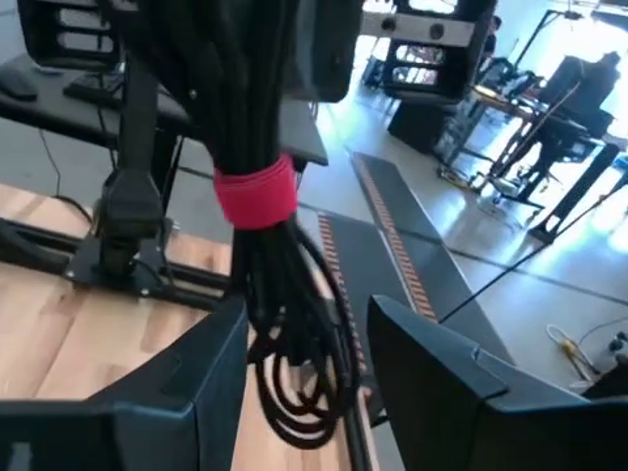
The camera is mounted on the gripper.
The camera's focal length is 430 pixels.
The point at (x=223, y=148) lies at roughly 0.4 ft from the camera.
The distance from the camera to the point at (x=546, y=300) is 9.7 ft.
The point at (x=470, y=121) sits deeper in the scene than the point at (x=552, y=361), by 6.8 ft.
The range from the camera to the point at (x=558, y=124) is 12.6 ft.
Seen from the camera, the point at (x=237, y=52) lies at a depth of 0.3 ft.
